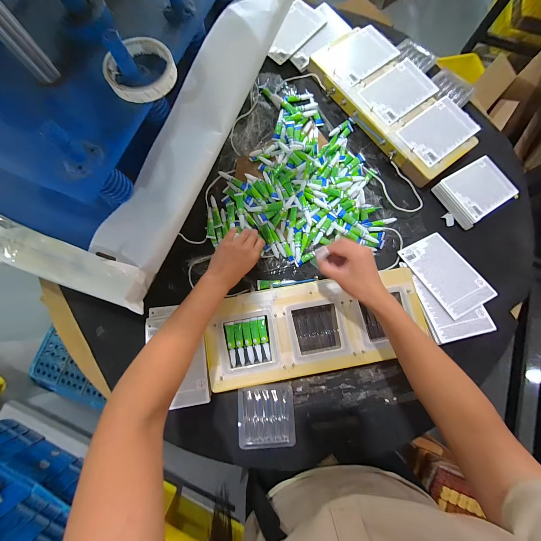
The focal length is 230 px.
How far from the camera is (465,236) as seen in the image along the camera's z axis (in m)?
0.524

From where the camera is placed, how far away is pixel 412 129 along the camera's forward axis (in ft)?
1.738

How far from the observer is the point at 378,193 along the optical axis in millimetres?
541

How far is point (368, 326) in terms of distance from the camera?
1.471 ft

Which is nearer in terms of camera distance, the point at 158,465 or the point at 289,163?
the point at 158,465

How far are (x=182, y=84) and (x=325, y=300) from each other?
0.436 meters

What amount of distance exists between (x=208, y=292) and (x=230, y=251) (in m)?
0.084

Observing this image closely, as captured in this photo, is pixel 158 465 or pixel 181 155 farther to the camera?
pixel 181 155

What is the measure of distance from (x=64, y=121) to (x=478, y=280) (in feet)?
2.480

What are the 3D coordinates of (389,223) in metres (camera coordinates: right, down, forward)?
(0.271, -0.107, 0.522)

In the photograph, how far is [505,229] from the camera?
0.527 meters

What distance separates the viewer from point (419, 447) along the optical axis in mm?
605

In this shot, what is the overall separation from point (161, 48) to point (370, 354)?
0.587m

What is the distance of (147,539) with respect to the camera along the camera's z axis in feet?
0.602

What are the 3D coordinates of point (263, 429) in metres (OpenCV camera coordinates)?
(-0.013, 0.298, 0.428)

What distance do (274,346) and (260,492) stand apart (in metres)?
0.271

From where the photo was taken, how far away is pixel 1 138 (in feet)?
0.990

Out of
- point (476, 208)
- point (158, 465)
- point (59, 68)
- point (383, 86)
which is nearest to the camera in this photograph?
point (158, 465)

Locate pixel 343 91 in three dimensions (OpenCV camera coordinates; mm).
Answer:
(177, -433, 553)

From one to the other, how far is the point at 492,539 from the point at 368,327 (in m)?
0.281

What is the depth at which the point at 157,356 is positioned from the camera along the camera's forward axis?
11.21 inches

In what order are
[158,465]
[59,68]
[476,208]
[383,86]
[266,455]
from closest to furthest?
[158,465], [59,68], [266,455], [476,208], [383,86]

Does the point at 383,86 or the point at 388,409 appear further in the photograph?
the point at 383,86
